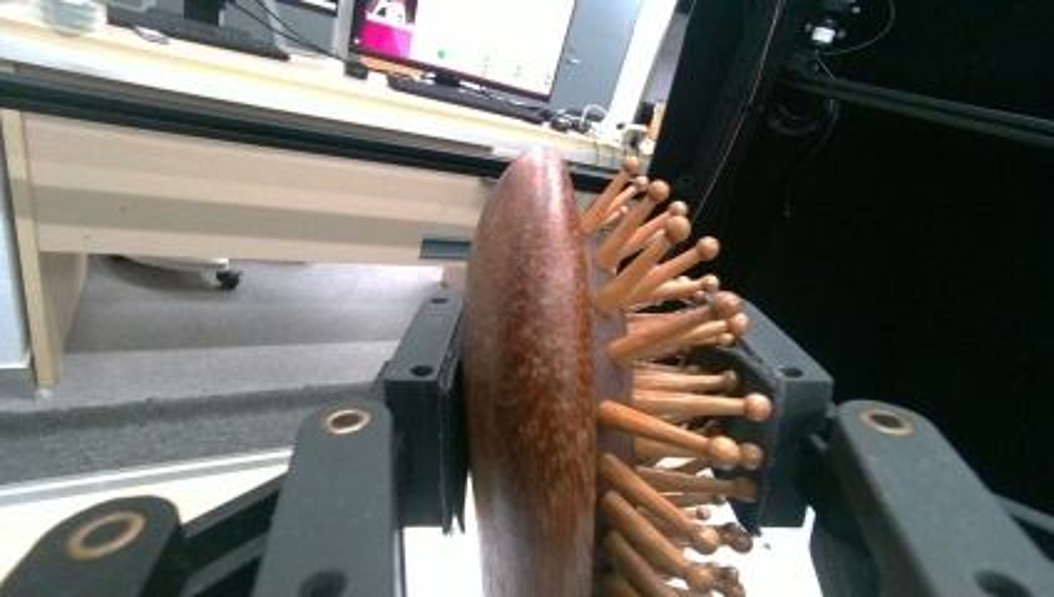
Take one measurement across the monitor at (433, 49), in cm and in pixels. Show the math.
Physical size ≈ 61.7 cm
Opposite edges: (351, 49), (563, 49)
Apparent size = 563 - 351 = 212 px
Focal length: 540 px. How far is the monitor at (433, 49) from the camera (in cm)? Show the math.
Depth = focal length × physical size / apparent size = 540 × 61.7 / 212 = 157.2 cm
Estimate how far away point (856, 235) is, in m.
1.212
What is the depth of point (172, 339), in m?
1.395
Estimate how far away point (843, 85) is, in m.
1.134
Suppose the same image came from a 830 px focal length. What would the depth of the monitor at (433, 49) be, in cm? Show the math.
Depth = focal length × physical size / apparent size = 830 × 61.7 / 212 = 241.6 cm
